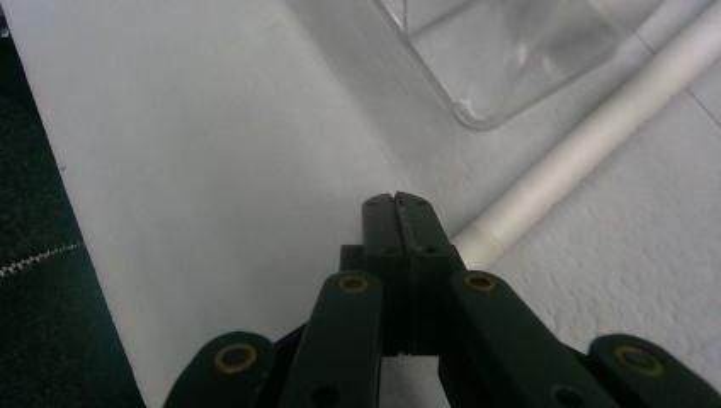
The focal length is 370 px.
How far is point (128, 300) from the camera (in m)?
0.128
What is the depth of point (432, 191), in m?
0.121
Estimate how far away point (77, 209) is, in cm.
13.7
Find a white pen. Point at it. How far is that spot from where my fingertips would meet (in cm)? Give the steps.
Where the fingertips would meet: at (389, 225), depth ≈ 11.2 cm
White pen: at (585, 141), depth ≈ 11.7 cm
Ahead = object depth − fingertip depth = 11.7 − 11.2 = 0.5 cm
Right of the fingertips ≈ 6.3 cm
Down from the fingertips ≈ -2.6 cm
Distance = √(ahead² + right² + down²) = √(0.5² + 6.3² + (-2.6)²) = 6.8 cm
